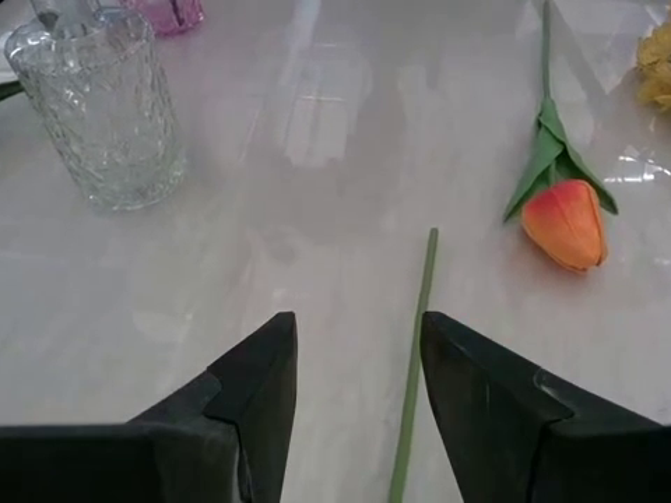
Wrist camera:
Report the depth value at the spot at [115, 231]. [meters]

0.234 meters.

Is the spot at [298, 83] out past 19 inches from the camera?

No.

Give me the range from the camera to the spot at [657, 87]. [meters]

That's 0.308 meters.

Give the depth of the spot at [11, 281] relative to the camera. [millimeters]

212 millimeters.

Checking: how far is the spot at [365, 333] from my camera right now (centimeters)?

20.1 centimeters, roughly.

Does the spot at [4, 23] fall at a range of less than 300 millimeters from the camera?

No.

